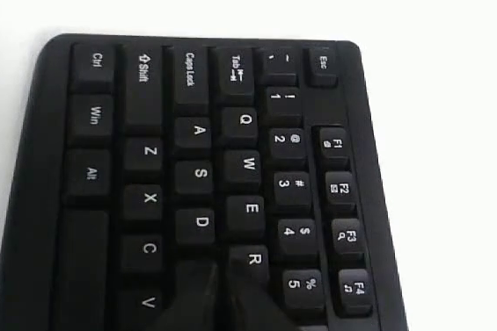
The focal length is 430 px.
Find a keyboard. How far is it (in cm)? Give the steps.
Location: (172, 151)
Edges: (5, 229), (385, 210)
Apparent size = sqrt((385 - 5)^2 + (229 - 210)^2) = 380 px
Real size: about 14.1 cm
Depth = focal length * real size / apparent size = 430 * 14.1 / 380 = 16.0 cm
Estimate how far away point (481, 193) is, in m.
0.20
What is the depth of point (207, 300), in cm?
9.1
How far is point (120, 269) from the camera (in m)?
0.15
